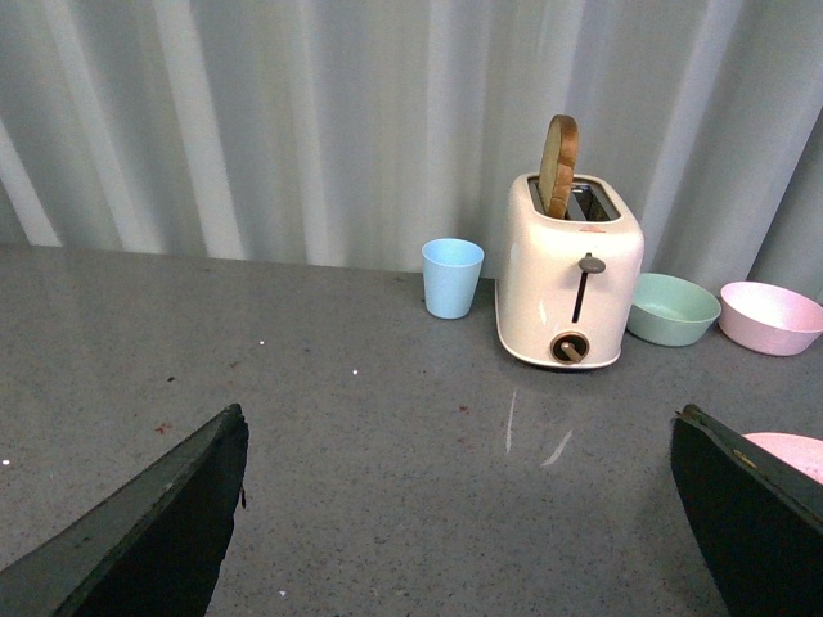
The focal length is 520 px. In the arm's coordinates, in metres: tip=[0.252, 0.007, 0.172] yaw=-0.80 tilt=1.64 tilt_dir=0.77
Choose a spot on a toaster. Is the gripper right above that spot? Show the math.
Toaster: pixel (563, 292)
Spot straight below the gripper: below the picture
Offset right in the picture ~ 0.149 m
Offset up in the picture ~ 0.384 m
Picture right, in the arm's axes = (cos(yaw), sin(yaw)) = (cos(-0.80), sin(-0.80)) = (0.697, -0.717)
Picture up, in the arm's axes = (-sin(yaw), cos(yaw)) = (0.717, 0.697)
Move = offset right * picture right + offset up * picture up = 0.149 * (0.697, -0.717) + 0.384 * (0.717, 0.697) = (0.379, 0.161) m
Target = tip + move = (0.252, 0.007) + (0.379, 0.161) = (0.631, 0.168) m
Length of the move = sqrt(0.379**2 + 0.161**2) = 0.412 m
Lined up (within 0.02 m)? 0.412 >= 0.02, so no
